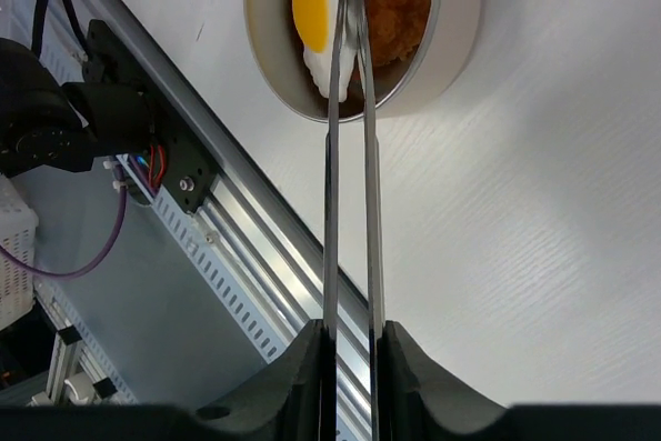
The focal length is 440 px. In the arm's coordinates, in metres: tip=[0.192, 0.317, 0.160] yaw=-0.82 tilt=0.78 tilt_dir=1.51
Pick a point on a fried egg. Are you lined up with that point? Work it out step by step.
Fried egg: at (314, 33)
Going straight down, the gripper lands at: (495, 236)
Offset right in the image ≈ -0.071 m
Offset up in the image ≈ 0.107 m
Image right, in the arm's axes = (cos(yaw), sin(yaw)) = (cos(-0.82), sin(-0.82)) = (0.682, -0.731)
Image up, in the arm's axes = (-sin(yaw), cos(yaw)) = (0.731, 0.682)
Move = offset right × image right + offset up × image up = -0.071 × (0.682, -0.731) + 0.107 × (0.731, 0.682) = (0.030, 0.125) m
Target = tip + move = (0.192, 0.317) + (0.030, 0.125) = (0.222, 0.442) m
Distance to move = √(0.030² + 0.125²) = 0.129 m
Lined up (within 0.02 m)? 0.129 ≥ 0.02, so no
